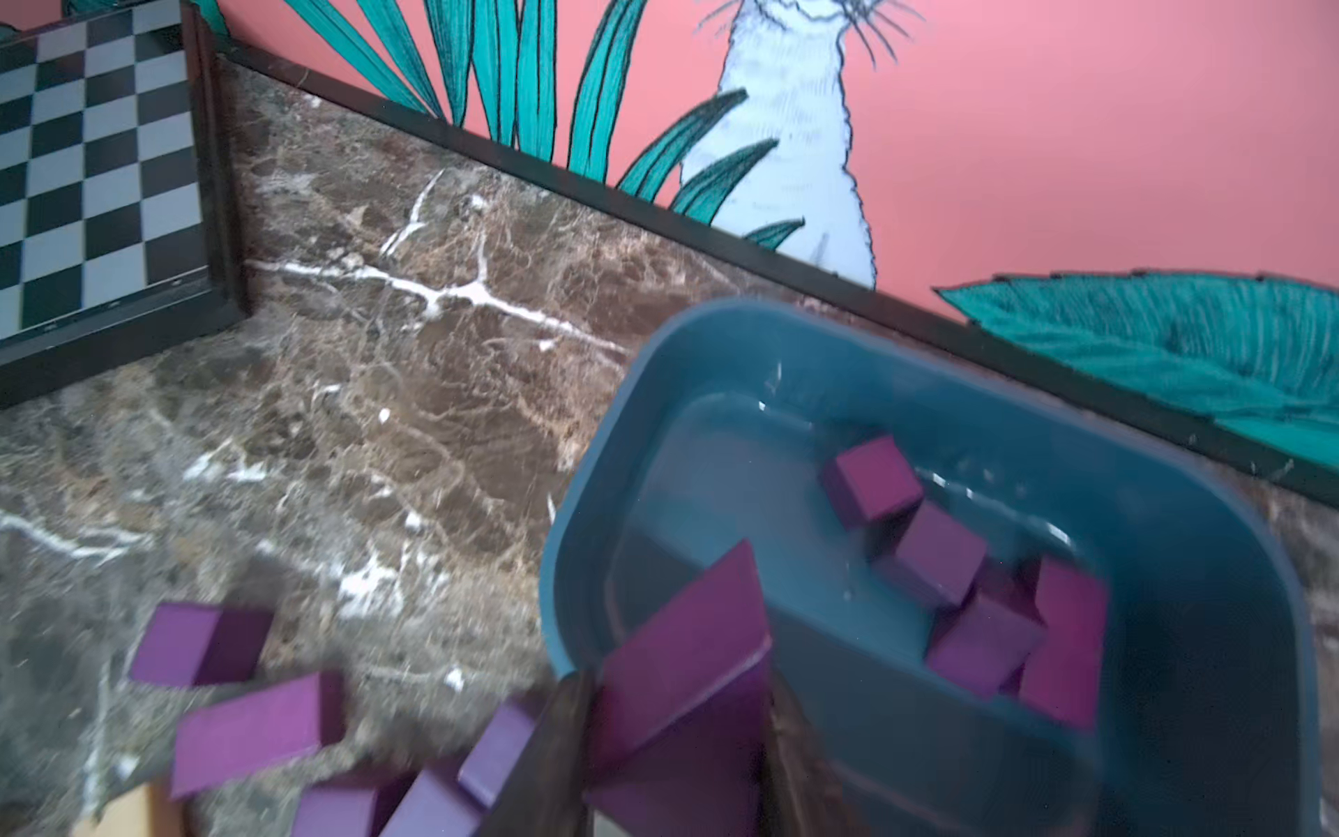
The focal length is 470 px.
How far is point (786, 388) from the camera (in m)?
0.238
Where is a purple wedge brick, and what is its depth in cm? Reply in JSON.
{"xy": [983, 640], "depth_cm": 19.6}
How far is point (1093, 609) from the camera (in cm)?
20.5
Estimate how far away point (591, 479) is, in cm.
17.9
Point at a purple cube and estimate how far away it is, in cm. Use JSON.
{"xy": [202, 643], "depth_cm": 19.3}
